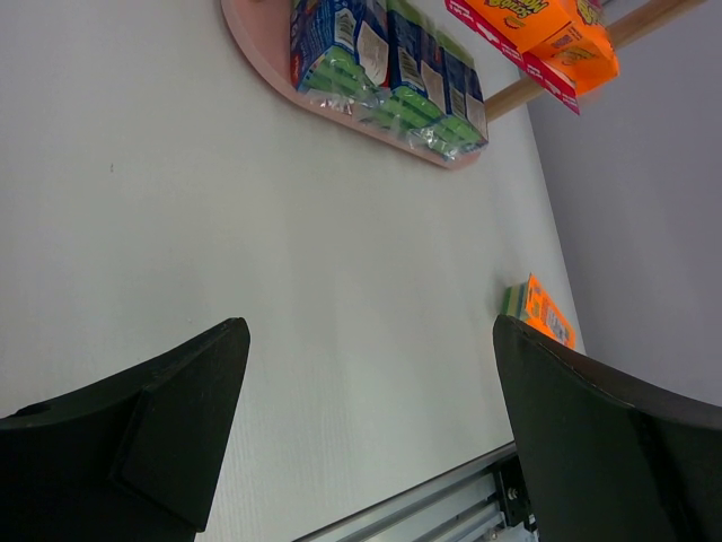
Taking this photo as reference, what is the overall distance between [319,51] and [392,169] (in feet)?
0.596

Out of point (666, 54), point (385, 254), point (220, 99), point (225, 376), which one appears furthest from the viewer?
point (666, 54)

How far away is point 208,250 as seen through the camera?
33.1 centimetres

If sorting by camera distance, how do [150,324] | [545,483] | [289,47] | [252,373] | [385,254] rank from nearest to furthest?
[545,483], [150,324], [252,373], [289,47], [385,254]

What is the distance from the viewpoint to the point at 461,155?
51.0 centimetres

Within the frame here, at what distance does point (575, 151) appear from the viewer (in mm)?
837

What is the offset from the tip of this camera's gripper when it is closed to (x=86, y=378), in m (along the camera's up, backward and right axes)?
(-0.044, -0.109, -0.167)

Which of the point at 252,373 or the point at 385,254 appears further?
the point at 385,254

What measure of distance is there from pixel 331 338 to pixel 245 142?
0.185 m

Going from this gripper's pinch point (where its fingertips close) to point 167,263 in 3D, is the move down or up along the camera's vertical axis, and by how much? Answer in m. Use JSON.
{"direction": "up", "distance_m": 0.025}

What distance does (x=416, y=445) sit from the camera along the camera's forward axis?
0.433m

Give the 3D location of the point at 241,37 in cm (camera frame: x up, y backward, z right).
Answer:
(20.3, -37.9, -10.8)

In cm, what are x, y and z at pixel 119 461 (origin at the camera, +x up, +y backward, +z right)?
(-3.2, -7.4, -4.2)

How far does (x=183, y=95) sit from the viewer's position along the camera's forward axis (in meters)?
0.348

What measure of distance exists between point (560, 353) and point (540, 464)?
2.8 centimetres

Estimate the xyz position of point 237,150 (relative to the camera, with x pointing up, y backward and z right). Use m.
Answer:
(0.102, -0.371, -0.109)

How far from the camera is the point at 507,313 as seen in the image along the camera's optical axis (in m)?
0.595

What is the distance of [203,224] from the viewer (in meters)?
0.334

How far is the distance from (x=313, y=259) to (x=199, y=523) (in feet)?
0.988

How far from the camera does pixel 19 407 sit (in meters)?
0.234

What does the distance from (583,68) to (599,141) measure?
489 mm

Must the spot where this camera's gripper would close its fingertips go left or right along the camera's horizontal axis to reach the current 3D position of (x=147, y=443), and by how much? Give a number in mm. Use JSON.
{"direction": "left", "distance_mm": 43}

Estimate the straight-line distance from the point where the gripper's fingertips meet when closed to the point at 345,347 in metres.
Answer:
0.258

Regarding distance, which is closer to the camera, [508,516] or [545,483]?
[545,483]

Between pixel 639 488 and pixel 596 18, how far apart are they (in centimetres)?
40.4

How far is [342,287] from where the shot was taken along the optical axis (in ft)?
1.363

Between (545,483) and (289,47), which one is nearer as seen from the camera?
(545,483)
